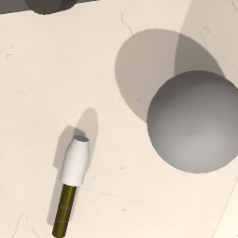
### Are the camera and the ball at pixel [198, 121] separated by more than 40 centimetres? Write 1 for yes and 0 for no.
0

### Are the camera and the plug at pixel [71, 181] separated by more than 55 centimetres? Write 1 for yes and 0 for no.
0

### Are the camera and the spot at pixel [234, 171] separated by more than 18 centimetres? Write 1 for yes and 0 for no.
1

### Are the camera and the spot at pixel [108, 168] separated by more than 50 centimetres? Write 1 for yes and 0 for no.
0

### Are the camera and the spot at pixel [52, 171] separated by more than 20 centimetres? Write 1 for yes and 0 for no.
1

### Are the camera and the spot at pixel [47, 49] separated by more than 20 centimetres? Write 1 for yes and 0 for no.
1

